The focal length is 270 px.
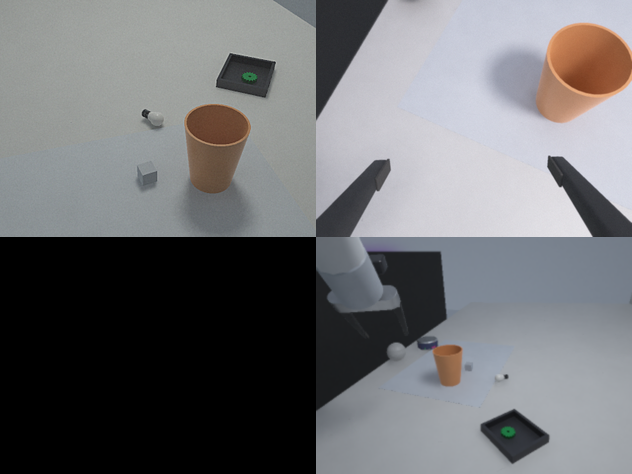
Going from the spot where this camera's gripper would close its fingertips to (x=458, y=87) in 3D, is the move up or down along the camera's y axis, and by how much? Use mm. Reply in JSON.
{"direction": "up", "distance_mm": 64}

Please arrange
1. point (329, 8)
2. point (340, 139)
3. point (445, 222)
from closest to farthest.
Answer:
point (445, 222), point (340, 139), point (329, 8)

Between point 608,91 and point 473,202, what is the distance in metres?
0.193

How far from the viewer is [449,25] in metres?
0.402

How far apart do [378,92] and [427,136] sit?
92 mm

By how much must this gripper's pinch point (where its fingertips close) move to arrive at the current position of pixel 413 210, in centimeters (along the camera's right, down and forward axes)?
(-6.7, 8.3, 17.4)

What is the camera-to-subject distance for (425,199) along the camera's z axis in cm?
31.2

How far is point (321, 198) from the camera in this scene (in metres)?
0.310

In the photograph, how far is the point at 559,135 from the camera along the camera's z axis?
0.343 metres

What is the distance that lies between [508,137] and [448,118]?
0.080m

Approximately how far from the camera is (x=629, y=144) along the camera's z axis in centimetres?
34.0

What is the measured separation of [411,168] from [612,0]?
0.397 metres

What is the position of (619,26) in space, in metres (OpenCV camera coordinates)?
(0.220, -0.139, 0.408)

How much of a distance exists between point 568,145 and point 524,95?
0.086 metres

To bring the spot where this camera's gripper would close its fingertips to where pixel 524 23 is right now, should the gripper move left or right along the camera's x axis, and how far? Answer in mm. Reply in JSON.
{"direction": "right", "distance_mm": 78}

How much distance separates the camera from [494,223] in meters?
0.304

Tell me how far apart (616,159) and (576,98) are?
12.6cm

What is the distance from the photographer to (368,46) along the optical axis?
38.7 centimetres

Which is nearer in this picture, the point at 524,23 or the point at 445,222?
the point at 445,222

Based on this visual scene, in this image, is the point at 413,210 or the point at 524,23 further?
the point at 524,23

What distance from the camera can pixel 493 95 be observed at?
1.186 ft

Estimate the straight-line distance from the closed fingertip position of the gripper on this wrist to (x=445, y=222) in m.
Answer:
0.197

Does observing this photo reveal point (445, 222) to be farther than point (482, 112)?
No

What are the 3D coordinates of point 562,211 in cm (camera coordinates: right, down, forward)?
(10.1, 10.7, 31.0)

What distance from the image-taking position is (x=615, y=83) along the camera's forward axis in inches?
11.04

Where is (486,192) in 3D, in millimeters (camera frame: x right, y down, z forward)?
(14, 87, 316)

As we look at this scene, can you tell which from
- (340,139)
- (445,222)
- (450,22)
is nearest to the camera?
(445,222)
